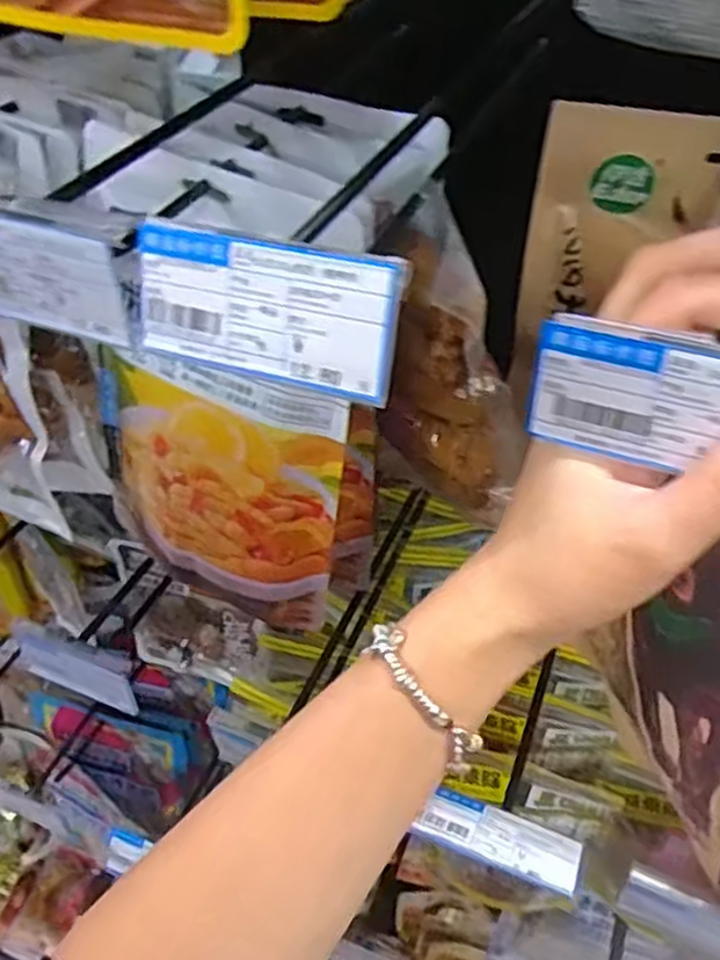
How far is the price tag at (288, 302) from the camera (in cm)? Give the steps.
Opposite edges: (139, 288), (395, 335)
Actual size ≈ 7.5 cm
Apparent size = √((395 - 139)² + (335 - 288)²) = 260 px
Focal length ≈ 820 px
Depth = focal length · actual size / apparent size = 820 · 7.5 / 260 = 23.7 cm
